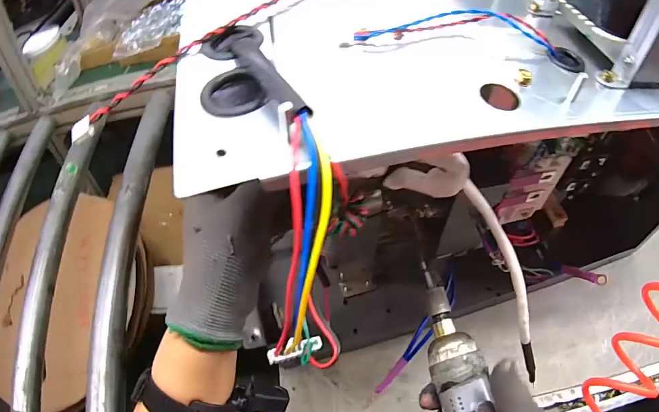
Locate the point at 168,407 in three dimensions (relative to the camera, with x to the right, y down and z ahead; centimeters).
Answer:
(-11.0, 12.5, 23.2)

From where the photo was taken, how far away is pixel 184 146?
0.637 feet

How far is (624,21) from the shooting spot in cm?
20.6

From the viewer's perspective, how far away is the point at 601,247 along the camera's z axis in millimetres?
457

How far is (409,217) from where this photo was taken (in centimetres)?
35.2

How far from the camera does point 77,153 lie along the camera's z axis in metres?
0.649

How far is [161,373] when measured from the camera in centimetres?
23.5

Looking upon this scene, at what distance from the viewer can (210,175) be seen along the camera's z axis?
0.598 ft

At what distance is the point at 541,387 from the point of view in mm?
382

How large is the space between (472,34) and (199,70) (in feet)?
0.595

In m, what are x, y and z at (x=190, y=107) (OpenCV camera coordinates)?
(-0.076, -0.054, 0.211)

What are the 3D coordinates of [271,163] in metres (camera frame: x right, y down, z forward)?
(-0.026, -0.019, 0.184)

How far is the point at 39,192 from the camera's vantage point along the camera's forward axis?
74.9 cm
